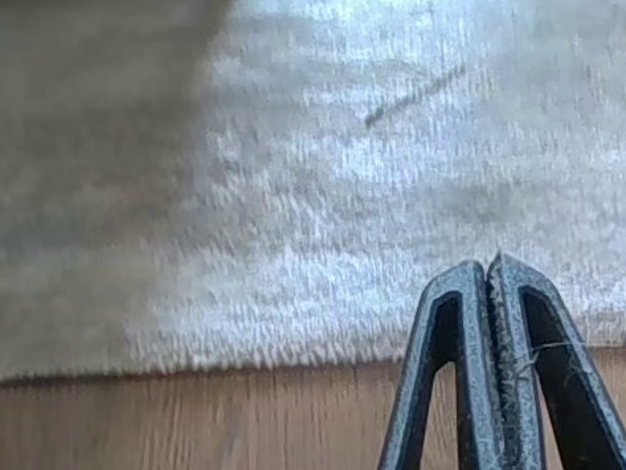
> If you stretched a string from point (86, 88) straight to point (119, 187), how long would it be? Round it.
~5 inches
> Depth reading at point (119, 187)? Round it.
Somewhere near 33 inches.
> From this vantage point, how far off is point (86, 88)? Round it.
35 inches.
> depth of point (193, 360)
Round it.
Looks like 29 inches.
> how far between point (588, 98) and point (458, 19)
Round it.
About 6 inches apart.
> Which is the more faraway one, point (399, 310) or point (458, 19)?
I'd go with point (458, 19).
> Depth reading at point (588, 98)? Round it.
31 inches from the camera.
